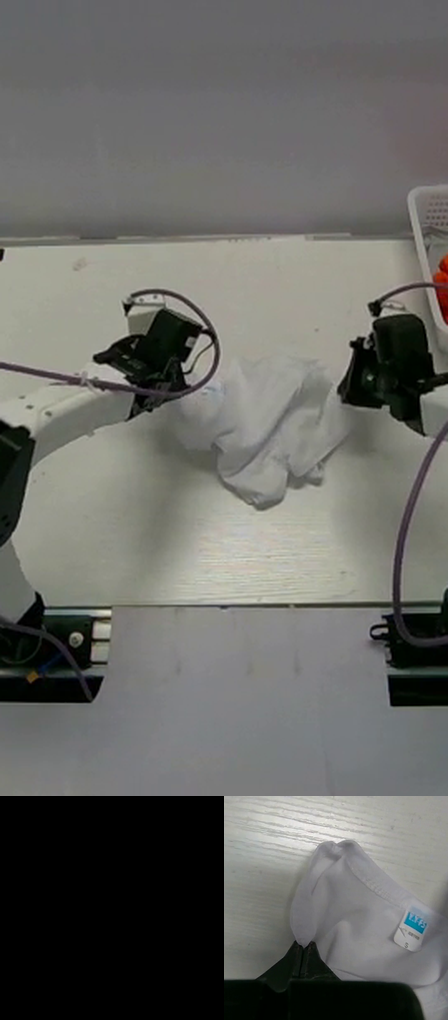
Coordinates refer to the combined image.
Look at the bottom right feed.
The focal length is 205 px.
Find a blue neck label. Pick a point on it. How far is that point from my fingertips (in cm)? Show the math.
Where the fingertips would meet: pixel (305, 945), depth ~ 14.9 cm
Blue neck label: pixel (410, 930), depth ~ 15.5 cm
Ahead = object depth - fingertip depth = 15.5 - 14.9 = 0.6 cm
Right of the fingertips ~ 8.0 cm
Down from the fingertips ~ -1.1 cm
Total distance = sqrt(ahead**2 + right**2 + down**2) = sqrt(0.6**2 + 8.0**2 + (-1.1)**2) = 8.1 cm
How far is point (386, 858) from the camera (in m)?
0.14
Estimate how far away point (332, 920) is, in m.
0.15
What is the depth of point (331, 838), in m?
0.14
